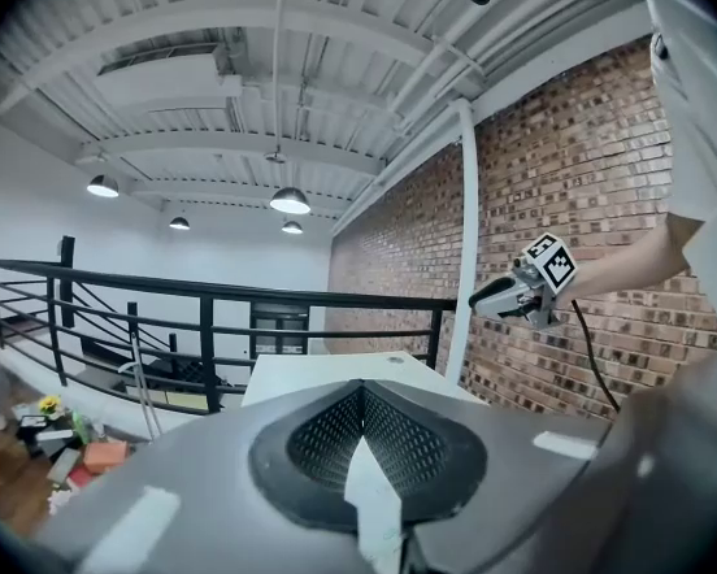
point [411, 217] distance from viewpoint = 2.09 m
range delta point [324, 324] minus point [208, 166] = 3.78 m
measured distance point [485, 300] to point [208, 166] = 4.89 m
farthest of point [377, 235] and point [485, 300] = point [377, 235]
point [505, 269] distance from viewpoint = 1.03 m
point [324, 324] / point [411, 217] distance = 5.46 m
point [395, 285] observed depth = 2.32 m
